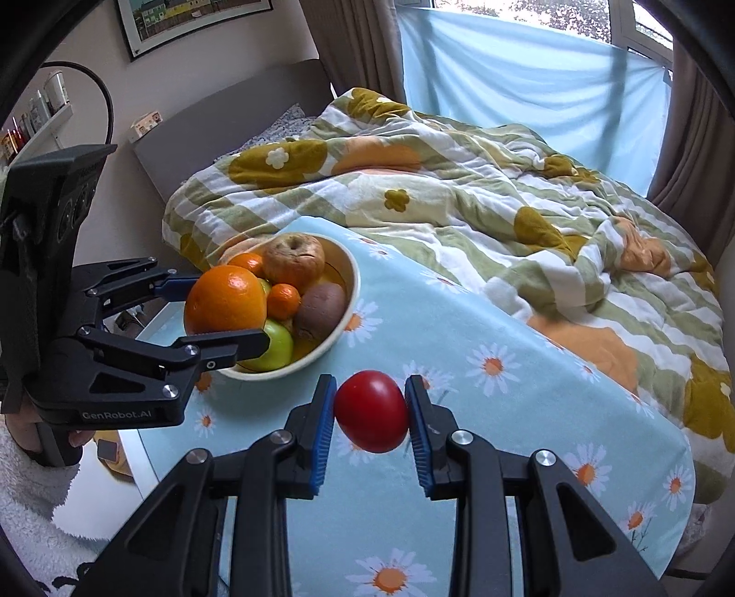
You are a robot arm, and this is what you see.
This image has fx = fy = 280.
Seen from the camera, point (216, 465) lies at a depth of 67 mm.
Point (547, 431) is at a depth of 199 mm.
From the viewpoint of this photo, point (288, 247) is 294 mm away.
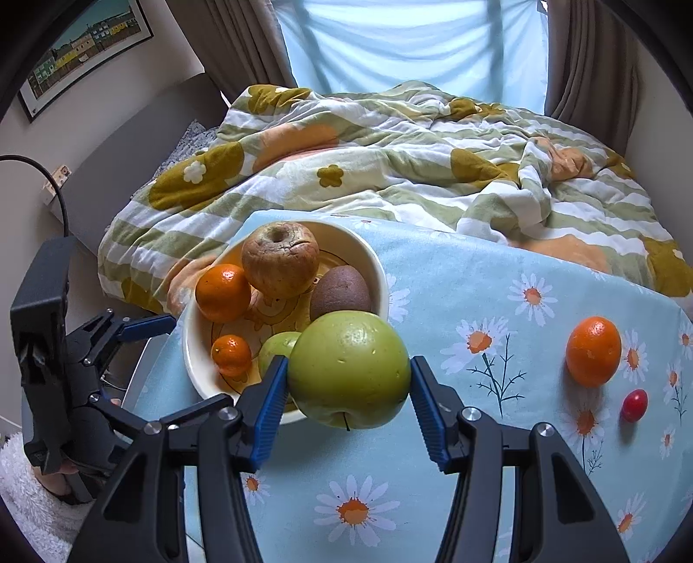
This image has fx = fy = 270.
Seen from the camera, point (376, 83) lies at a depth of 1043 mm.
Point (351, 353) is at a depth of 95 mm.
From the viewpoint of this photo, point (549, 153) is 494 mm away.
